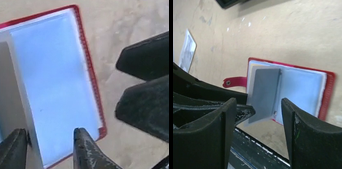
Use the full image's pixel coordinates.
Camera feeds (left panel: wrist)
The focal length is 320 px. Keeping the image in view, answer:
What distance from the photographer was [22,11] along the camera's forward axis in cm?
20.5

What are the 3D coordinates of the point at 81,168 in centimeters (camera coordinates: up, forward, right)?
(-2.7, 10.1, -0.1)

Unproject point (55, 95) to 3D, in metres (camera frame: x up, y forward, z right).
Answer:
(-0.007, 0.214, -0.020)

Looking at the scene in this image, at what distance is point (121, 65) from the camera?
17.1cm

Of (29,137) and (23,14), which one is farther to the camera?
(23,14)

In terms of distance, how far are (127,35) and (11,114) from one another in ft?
0.445

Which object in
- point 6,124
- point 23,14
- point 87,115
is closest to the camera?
point 6,124

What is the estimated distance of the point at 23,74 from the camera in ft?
0.652

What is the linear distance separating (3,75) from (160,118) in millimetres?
87

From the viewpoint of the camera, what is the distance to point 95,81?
0.244 metres

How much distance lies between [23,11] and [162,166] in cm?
19.6

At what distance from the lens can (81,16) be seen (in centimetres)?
23.6

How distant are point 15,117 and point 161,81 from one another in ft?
0.282

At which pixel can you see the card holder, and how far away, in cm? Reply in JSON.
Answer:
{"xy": [84, 59], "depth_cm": 22.9}

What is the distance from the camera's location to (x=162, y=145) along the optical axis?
1.003ft

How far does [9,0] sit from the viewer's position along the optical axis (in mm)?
199

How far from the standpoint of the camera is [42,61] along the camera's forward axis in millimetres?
207

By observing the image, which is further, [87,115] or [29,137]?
[87,115]
